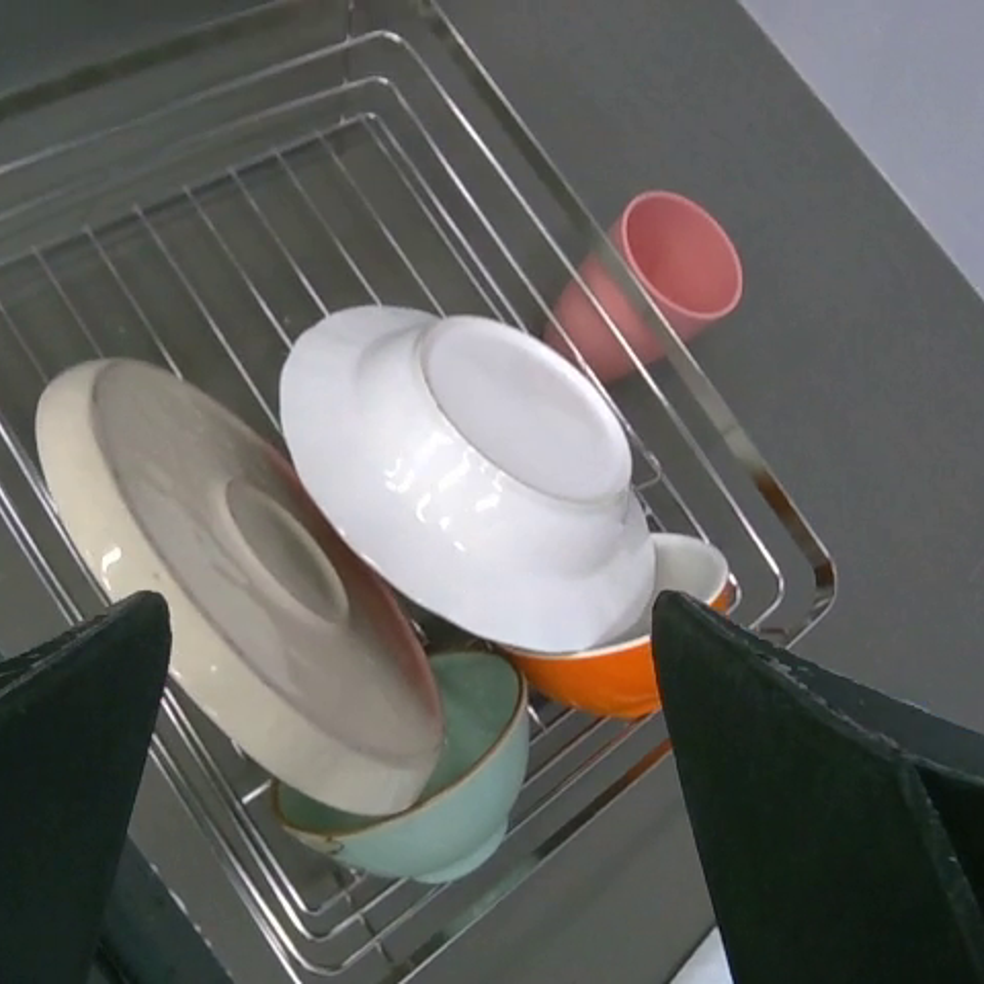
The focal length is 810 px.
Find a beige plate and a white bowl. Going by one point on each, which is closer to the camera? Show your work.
Beige plate: at (228, 556), depth ≈ 26.0 cm
White bowl: at (472, 472), depth ≈ 32.7 cm
Compare the depths: 26.0 < 32.7
Closer to the camera: beige plate
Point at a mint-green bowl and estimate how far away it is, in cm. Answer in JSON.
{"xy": [441, 802], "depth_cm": 29.3}
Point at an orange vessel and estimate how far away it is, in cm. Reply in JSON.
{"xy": [616, 665], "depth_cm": 33.9}
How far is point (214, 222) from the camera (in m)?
0.479
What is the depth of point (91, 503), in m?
0.230
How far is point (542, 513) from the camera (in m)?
0.334
